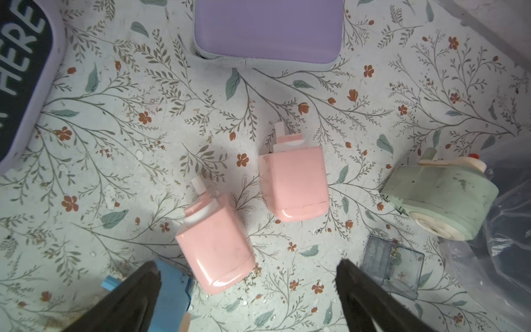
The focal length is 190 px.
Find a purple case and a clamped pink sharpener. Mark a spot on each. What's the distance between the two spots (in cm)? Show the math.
Purple case: pixel (273, 32), depth ≈ 19.6 cm
Clamped pink sharpener: pixel (294, 183), depth ≈ 16.7 cm
Offset across the image ≈ 14.8 cm
Depth offset = 19.6 − 16.7 = 2.9 cm
Distance = √(offset across the image² + depth offset²) = √(14.8² + 2.9²) = 15.1 cm
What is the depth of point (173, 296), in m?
0.192
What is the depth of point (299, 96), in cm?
24.7
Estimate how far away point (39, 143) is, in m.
0.211
